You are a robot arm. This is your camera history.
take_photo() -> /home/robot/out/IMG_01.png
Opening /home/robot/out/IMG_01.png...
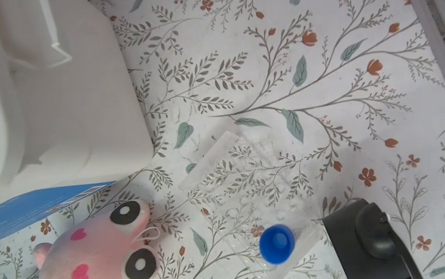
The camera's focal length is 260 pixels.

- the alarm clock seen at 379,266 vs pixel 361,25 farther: Pixel 361,25
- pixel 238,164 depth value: 29.1 centimeters
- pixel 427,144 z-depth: 22.3 centimeters
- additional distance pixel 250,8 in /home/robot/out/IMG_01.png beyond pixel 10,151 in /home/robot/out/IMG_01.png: 14.7 centimeters
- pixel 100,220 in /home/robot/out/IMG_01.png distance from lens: 29.2 centimeters
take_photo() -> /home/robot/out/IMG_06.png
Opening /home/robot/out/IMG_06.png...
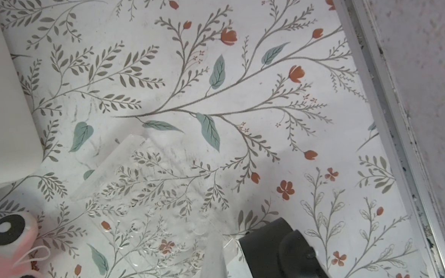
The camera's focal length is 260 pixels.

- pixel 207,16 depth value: 25.8 centimeters
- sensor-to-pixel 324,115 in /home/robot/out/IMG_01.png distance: 26.2 centimeters
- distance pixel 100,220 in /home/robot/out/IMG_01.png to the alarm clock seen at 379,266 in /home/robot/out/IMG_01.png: 26.8 centimeters
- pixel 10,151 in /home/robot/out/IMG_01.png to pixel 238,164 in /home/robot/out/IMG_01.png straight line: 18.5 centimeters
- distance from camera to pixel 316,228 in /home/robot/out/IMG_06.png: 24.5 centimeters
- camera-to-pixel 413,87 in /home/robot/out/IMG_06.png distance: 28.1 centimeters
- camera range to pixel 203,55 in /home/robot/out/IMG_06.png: 25.6 centimeters
